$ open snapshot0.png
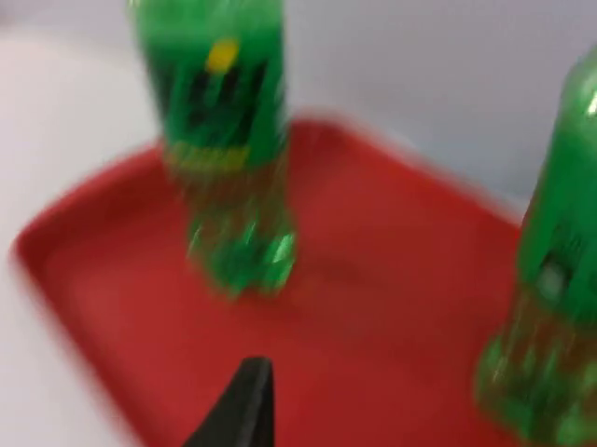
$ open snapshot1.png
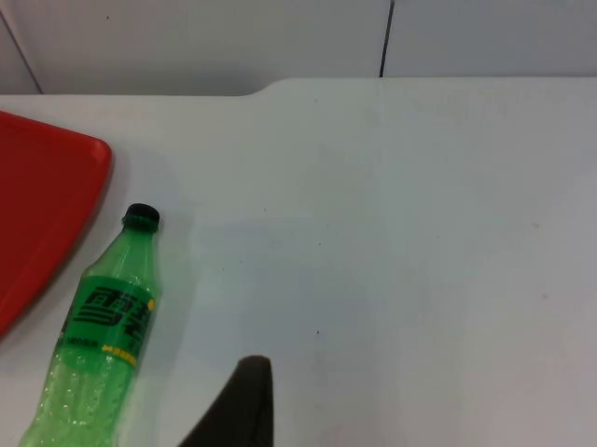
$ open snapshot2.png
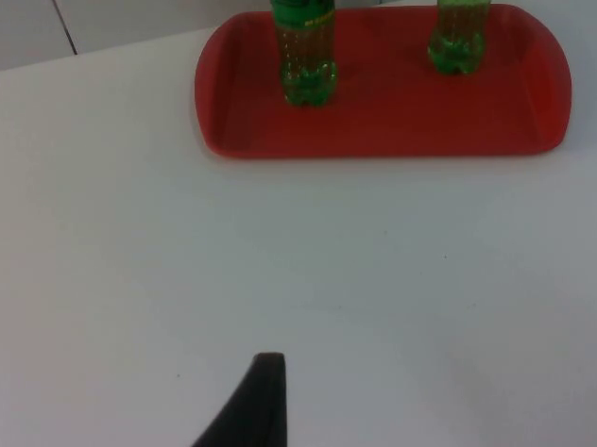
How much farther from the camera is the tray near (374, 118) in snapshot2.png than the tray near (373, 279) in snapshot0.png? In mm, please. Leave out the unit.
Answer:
276
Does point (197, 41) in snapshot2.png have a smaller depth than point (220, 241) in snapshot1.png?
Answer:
No.
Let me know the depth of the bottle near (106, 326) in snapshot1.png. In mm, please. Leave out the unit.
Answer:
428
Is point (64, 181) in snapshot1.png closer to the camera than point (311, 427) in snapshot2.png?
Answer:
No.
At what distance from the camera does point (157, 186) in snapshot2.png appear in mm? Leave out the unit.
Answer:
560
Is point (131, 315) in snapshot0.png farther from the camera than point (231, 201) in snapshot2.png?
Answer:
No.
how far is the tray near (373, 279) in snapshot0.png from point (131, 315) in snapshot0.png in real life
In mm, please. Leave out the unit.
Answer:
134
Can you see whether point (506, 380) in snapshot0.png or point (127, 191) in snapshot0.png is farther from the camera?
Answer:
point (127, 191) in snapshot0.png
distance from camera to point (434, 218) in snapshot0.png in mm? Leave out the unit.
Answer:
360
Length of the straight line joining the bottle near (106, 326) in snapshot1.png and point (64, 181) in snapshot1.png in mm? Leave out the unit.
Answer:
205
